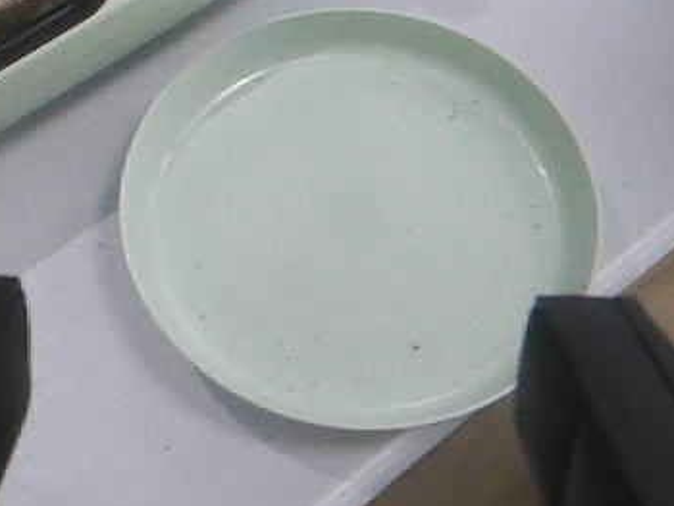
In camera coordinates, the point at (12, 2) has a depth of 34.1 centimetres.
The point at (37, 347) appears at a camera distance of 35.9 centimetres.
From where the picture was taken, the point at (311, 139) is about 39.7 centimetres away.
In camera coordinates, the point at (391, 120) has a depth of 40.3 centimetres.
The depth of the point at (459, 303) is 36.7 centimetres.
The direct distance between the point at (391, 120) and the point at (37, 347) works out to 17.1 centimetres.
